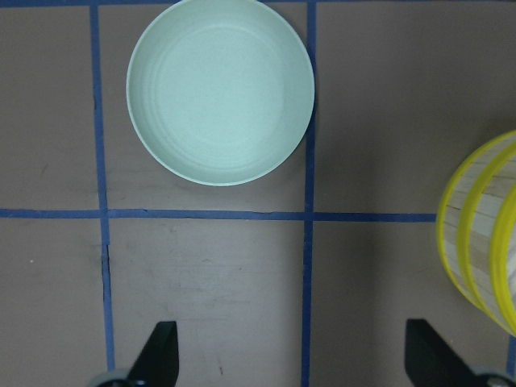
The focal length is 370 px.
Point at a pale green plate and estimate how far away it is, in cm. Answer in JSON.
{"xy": [221, 74], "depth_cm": 41.5}
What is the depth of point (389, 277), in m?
0.435
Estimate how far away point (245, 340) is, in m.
0.453
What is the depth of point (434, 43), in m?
0.402
